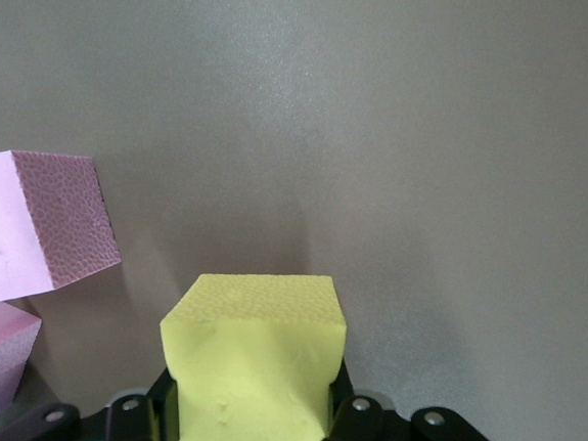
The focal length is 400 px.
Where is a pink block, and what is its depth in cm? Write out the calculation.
Pixel: (33, 231)
Endpoints: (9, 152), (38, 293)
Span in the image = sqrt((38 - 9)^2 + (293 - 152)^2) = 144 px
Physical span: about 5.9 cm
Depth = focal length * physical span / span in the image = 400 * 5.9 / 144 = 16.4 cm
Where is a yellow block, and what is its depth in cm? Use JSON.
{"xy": [254, 342], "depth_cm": 12.2}
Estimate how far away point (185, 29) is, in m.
0.203
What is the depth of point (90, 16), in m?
0.205
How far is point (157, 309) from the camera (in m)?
0.225
